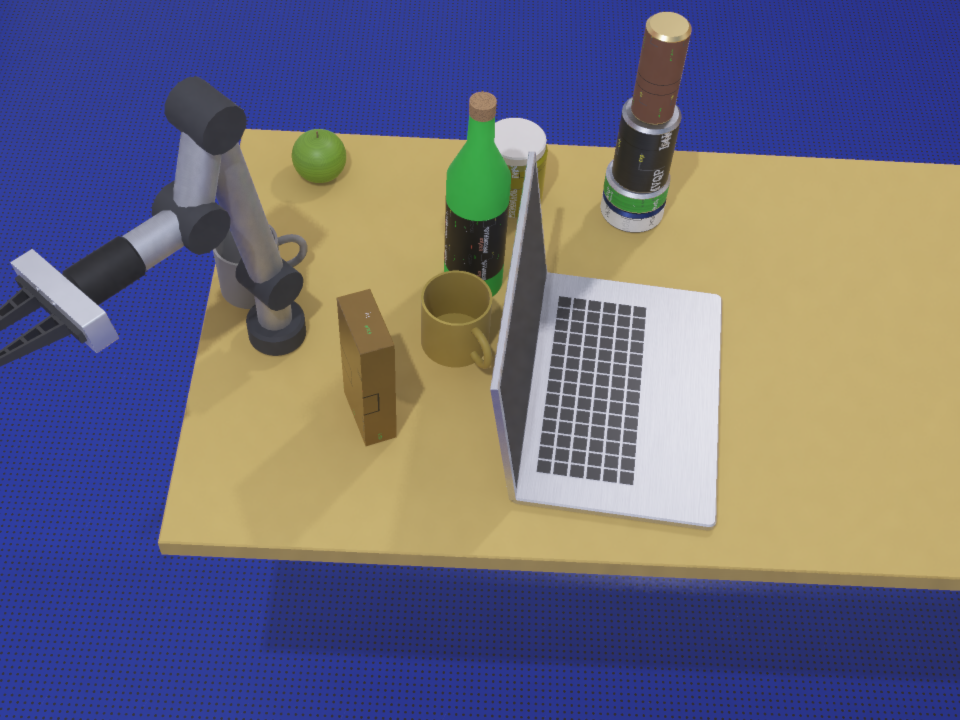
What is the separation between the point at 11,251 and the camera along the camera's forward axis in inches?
102.24

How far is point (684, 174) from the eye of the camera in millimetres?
1748

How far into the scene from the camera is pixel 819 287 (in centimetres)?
163.4

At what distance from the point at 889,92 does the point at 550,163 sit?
5.174 ft

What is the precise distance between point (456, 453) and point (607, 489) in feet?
0.588

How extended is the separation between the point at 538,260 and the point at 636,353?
167mm

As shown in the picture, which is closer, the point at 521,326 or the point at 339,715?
the point at 521,326

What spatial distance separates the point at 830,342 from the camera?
1580 mm

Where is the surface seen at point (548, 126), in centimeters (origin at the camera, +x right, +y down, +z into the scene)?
(15.7, -53.6, 288.7)

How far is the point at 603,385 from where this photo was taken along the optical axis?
151.0 centimetres

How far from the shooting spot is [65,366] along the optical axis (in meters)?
2.429

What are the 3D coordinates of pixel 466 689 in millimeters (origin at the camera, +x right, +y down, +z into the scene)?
(-22, 543, 2072)

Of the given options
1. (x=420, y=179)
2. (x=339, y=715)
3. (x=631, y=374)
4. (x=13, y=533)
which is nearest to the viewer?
(x=631, y=374)

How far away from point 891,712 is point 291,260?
1259mm

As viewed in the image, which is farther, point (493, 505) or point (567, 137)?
point (567, 137)

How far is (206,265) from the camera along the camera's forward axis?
8.516 ft

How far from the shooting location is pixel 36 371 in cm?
241.9

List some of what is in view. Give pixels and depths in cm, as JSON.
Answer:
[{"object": "can", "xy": [660, 67], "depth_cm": 146.7}, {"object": "mug", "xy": [456, 307], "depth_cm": 156.9}]
